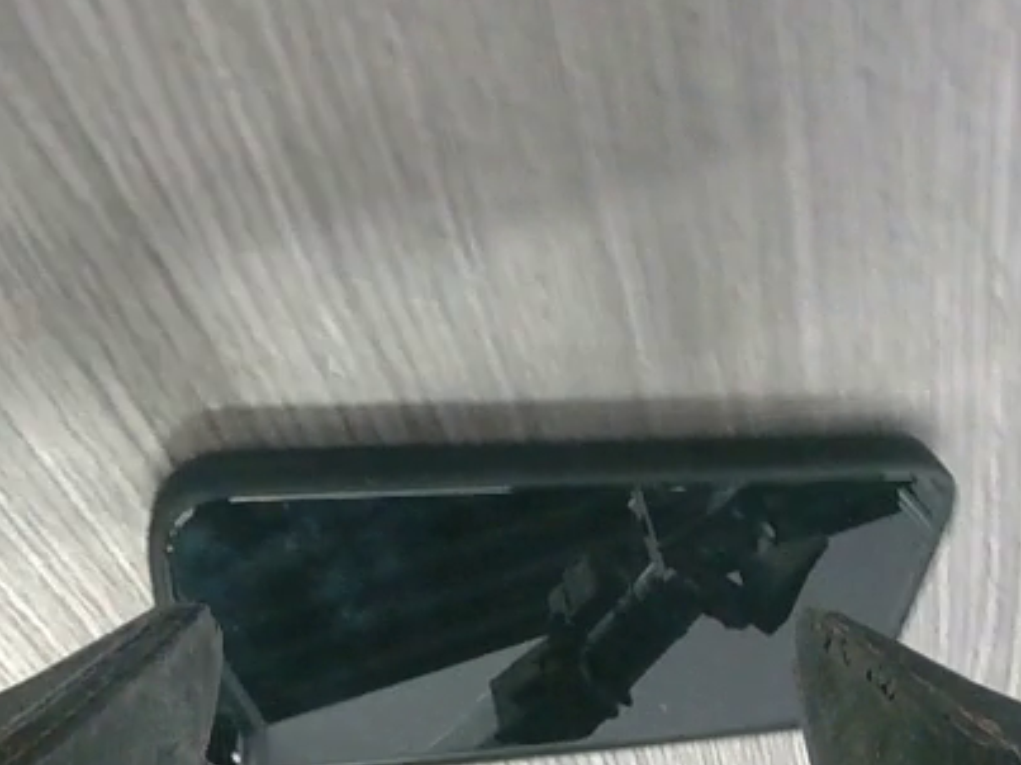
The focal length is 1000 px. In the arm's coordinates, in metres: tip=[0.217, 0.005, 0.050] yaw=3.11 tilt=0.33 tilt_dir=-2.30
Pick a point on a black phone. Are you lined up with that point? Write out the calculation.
Black phone: pixel (426, 604)
Where the gripper would land: (468, 512)
Offset right in the picture ~ -0.008 m
Offset up in the picture ~ -0.020 m
Picture right, in the arm's axes = (cos(yaw), sin(yaw)) = (cos(3.11), sin(3.11)) = (-1.000, 0.032)
Picture up, in the arm's axes = (-sin(yaw), cos(yaw)) = (-0.032, -1.000)
Move = offset right * picture right + offset up * picture up = -0.008 * (-1.000, 0.032) + (-0.020) * (-0.032, -1.000) = (0.009, 0.020) m
New position = tip + move = (0.217, 0.005) + (0.009, 0.020) = (0.226, 0.025) m
Distance to move = sqrt(0.009**2 + 0.020**2) = 0.022 m
Lined up (within 0.02 m)? 0.022 >= 0.02, so no
